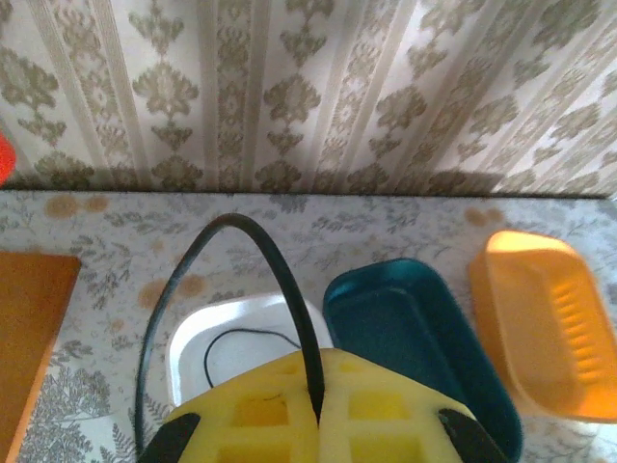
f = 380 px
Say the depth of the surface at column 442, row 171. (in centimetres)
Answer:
59.9 centimetres.
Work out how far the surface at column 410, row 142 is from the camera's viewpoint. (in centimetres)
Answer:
53.5 centimetres.
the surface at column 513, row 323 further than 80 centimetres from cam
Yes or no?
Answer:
No.
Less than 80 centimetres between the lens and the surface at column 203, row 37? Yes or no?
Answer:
Yes.
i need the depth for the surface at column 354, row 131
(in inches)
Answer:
19.7 inches.
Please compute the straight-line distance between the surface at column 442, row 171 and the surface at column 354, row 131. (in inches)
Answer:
7.2 inches.
